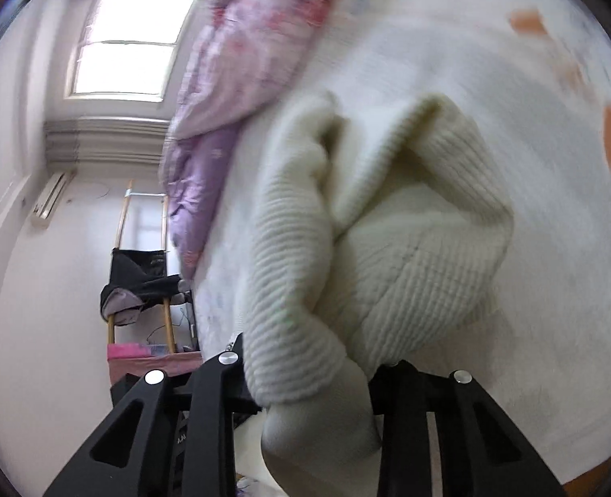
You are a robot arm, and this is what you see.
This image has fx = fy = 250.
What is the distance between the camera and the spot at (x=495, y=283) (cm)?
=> Maybe 13.8 cm.
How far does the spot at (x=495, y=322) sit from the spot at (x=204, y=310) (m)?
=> Roughly 0.913 m.
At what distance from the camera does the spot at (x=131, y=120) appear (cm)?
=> Around 205.1 cm.
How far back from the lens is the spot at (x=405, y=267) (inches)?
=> Around 3.0 in.
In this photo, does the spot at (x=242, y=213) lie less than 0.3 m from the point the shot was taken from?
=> no
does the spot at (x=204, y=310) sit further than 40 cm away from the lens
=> yes
